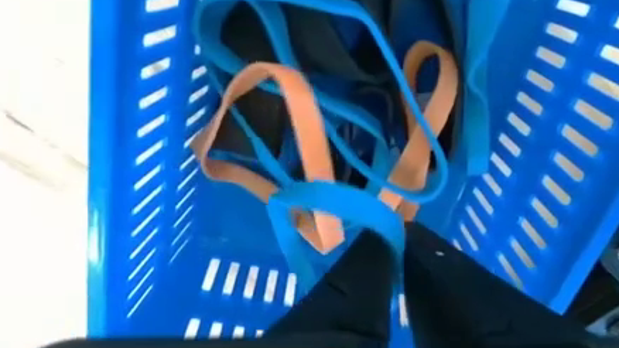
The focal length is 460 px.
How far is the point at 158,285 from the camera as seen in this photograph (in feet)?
0.479

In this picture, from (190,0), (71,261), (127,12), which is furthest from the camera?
(71,261)

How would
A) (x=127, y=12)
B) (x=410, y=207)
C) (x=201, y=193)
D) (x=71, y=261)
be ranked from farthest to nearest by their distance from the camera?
(x=71, y=261) → (x=201, y=193) → (x=410, y=207) → (x=127, y=12)

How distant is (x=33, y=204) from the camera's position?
0.174m

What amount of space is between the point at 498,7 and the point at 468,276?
0.203ft

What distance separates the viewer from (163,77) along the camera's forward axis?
0.353 feet

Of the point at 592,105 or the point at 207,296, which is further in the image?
the point at 207,296

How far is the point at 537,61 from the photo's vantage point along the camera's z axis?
126 millimetres

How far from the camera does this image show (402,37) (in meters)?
0.124

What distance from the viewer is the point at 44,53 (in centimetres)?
14.7

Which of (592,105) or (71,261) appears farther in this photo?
(71,261)

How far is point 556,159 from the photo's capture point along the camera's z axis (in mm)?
114

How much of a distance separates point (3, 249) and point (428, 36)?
0.173 meters

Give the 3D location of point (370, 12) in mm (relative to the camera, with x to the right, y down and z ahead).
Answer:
(15, -38, 107)

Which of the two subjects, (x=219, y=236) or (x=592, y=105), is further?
(x=219, y=236)

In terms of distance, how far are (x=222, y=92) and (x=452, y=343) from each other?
3.42 inches

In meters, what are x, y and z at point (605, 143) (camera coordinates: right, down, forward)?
(0.068, -0.007, 0.099)

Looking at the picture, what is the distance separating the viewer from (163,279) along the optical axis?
14.9cm

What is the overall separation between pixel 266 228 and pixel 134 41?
9.0 cm

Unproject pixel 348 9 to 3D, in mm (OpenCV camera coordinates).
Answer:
(9, -36, 98)

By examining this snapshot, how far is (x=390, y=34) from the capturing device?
0.366 ft

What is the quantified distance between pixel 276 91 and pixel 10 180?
111 mm
